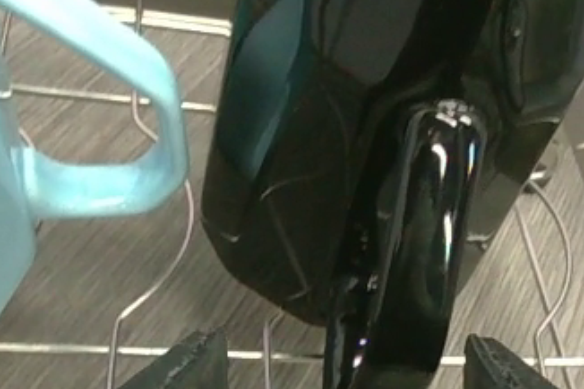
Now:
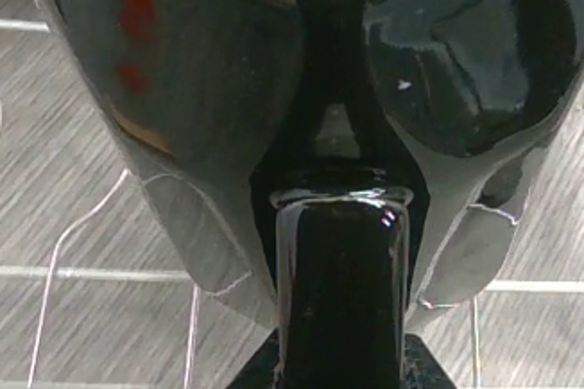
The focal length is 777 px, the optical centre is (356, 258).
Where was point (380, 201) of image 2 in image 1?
moved
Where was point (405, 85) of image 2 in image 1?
moved
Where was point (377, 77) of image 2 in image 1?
moved
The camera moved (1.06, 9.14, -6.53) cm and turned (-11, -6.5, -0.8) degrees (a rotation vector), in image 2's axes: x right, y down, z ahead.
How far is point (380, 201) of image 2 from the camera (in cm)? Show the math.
In image 1: it moved, so can't triangulate
Depth ≈ 8.6 cm
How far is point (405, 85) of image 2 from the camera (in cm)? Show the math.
In image 1: it moved, so can't triangulate
Depth ≈ 7.6 cm
